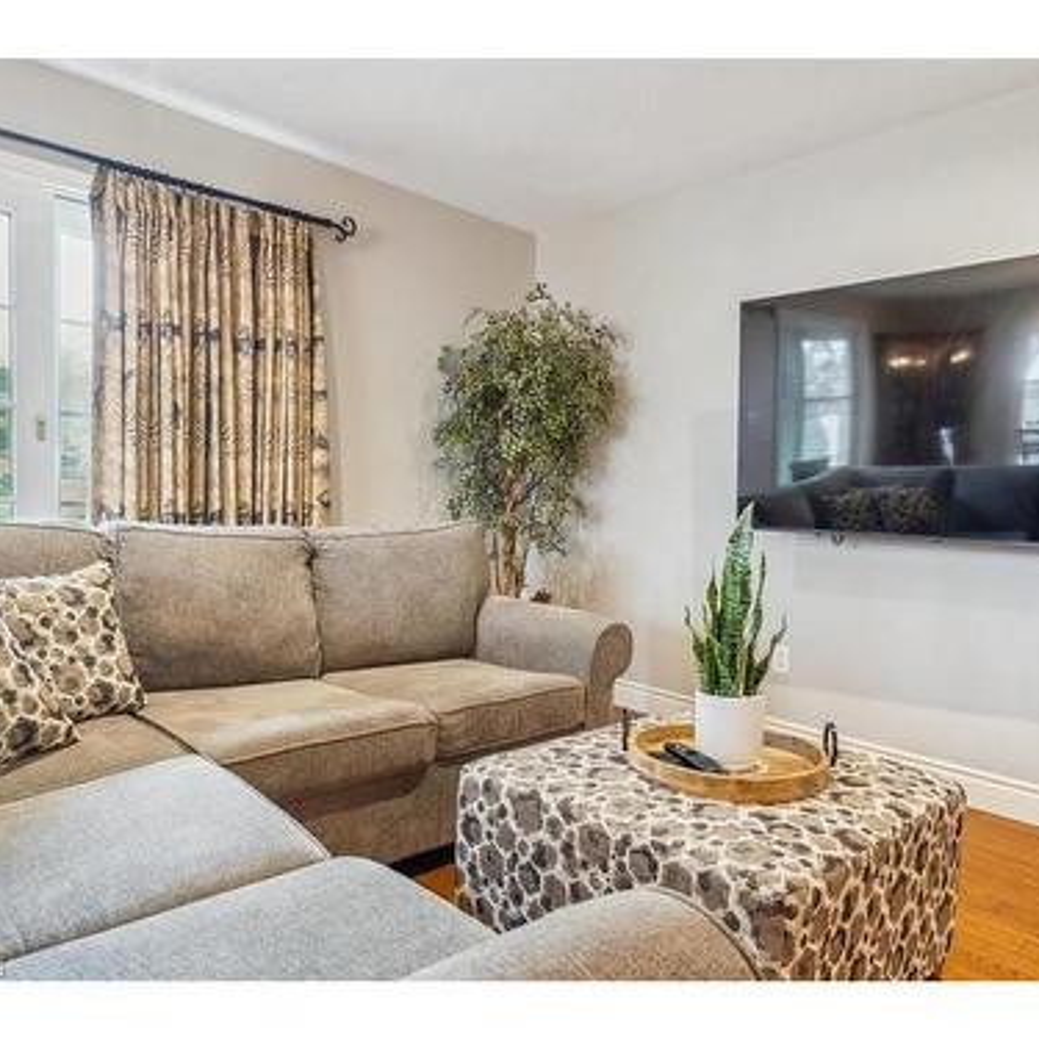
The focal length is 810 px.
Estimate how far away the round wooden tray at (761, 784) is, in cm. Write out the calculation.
Opposite edges: (625, 752), (832, 775)
True size across the view ≈ 38.0 cm
Apparent size = √((832 − 625)² + (775 − 752)²) = 208 px
Distance from the camera = focal length × true size / apparent size = 810 × 38.0 / 208 = 148.0 cm
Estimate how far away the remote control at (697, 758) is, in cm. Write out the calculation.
Opposite edges: (663, 747), (723, 770)
True size across the view ≈ 12.3 cm
Apparent size = √((723 − 663)² + (770 − 747)²) = 64 px
Distance from the camera = focal length × true size / apparent size = 810 × 12.3 / 64 = 155.7 cm
